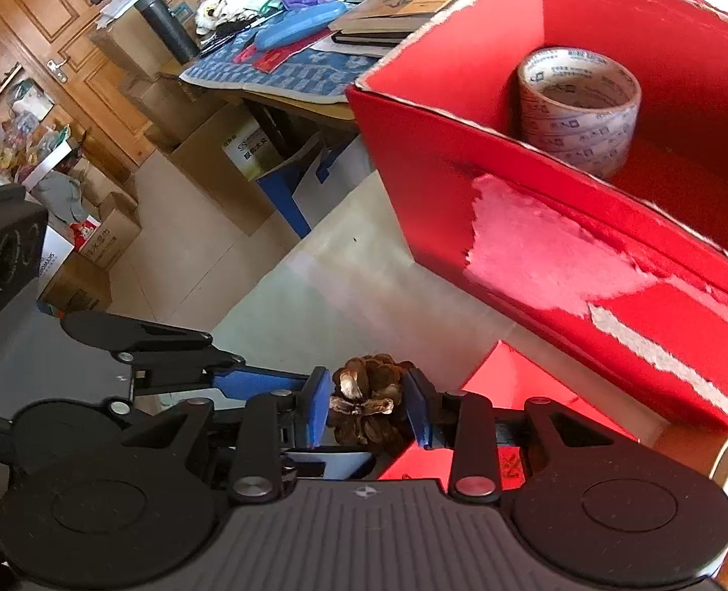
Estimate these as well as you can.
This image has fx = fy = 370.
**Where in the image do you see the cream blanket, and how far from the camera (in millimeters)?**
I don't see any cream blanket in this image.

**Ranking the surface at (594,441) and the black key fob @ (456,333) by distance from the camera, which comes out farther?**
I can't tell, because I don't see any black key fob.

